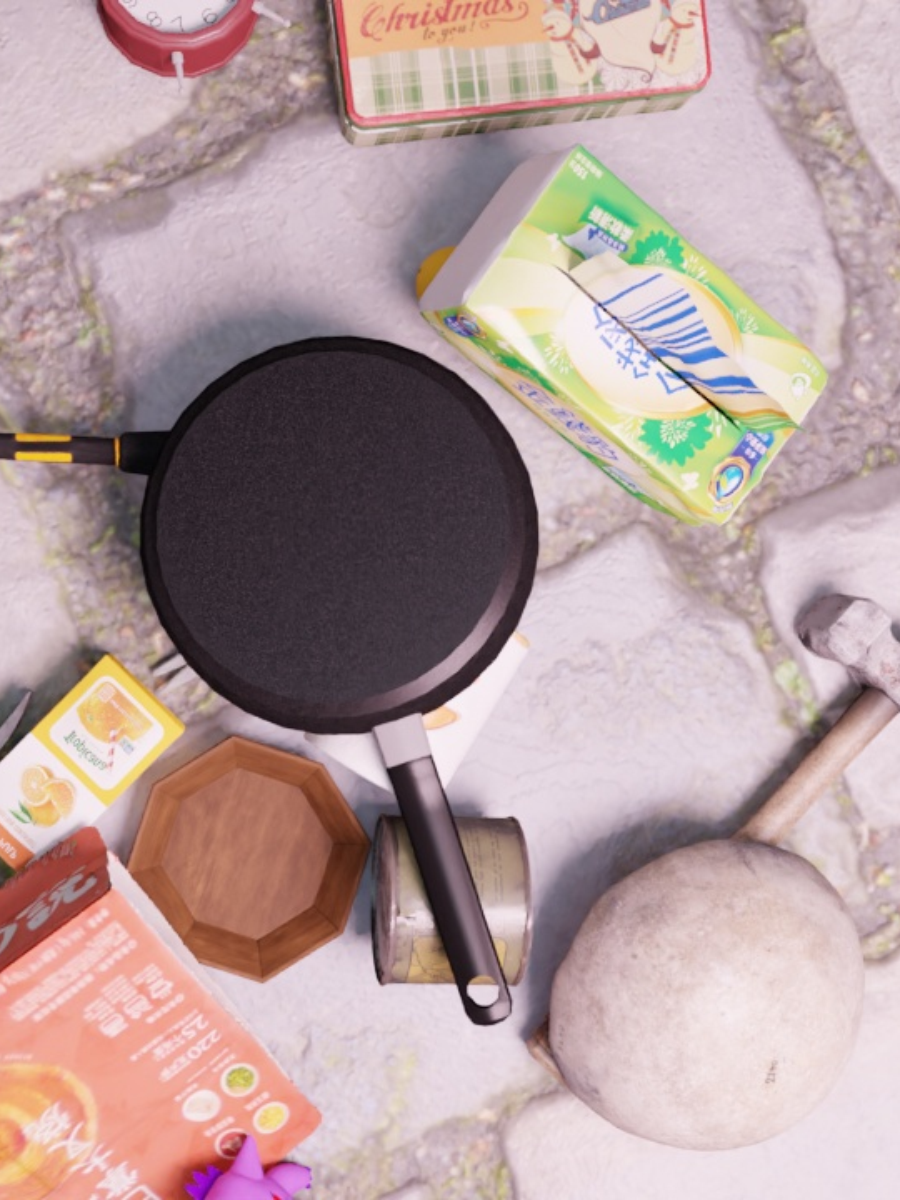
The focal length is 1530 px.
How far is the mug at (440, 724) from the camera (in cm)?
81.8
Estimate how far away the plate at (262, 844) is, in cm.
84.1
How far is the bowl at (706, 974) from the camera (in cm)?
79.6
